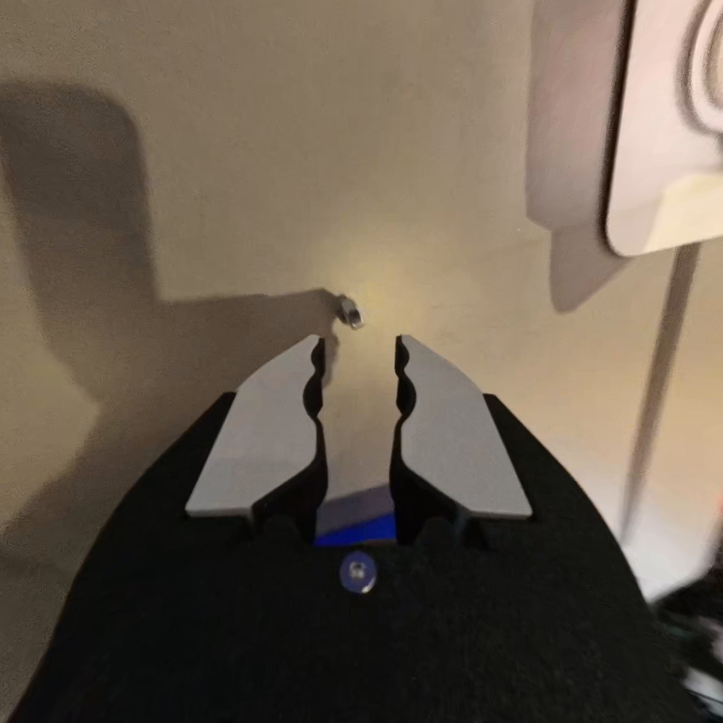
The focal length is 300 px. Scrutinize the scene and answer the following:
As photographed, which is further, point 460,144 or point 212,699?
point 460,144

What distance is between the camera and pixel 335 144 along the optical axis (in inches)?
6.16

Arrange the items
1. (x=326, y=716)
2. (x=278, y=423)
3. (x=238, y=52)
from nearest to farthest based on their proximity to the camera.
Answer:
1. (x=326, y=716)
2. (x=278, y=423)
3. (x=238, y=52)

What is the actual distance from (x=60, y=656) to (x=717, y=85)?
1.202 ft

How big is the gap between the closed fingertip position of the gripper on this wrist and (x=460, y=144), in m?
0.130

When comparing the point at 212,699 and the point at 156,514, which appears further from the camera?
the point at 156,514

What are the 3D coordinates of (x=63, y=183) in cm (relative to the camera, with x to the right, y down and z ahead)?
(-13.2, -7.9, 13.4)

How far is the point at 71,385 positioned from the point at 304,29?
0.209 metres

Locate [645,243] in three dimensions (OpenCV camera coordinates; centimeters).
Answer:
(20.9, -8.7, 22.3)

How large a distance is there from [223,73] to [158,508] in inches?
6.96

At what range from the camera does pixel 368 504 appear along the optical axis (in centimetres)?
24.2

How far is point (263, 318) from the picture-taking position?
0.176 metres

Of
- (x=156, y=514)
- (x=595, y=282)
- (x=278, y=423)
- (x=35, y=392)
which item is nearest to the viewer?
(x=156, y=514)

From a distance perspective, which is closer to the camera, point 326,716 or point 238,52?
point 326,716

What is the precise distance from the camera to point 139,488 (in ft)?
0.216

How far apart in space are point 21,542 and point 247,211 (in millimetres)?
238

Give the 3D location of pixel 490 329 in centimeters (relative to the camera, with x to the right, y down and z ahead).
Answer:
(9.3, -2.3, 21.9)

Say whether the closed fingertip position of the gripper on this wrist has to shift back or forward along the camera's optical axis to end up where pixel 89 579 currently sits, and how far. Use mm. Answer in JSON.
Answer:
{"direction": "back", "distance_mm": 92}

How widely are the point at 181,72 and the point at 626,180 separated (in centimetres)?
26.5

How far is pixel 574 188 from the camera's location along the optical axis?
0.653 ft

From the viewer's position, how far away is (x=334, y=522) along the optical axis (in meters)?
0.239

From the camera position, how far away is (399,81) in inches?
6.08

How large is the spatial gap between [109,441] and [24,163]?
0.457 ft

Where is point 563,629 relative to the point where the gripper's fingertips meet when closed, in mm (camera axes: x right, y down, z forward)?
(29, 48, -100)

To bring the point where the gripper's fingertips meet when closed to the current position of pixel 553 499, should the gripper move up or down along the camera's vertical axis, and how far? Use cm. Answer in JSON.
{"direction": "down", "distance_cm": 3.9}

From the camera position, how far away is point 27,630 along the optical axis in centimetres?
20.2

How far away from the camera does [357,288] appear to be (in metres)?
0.185
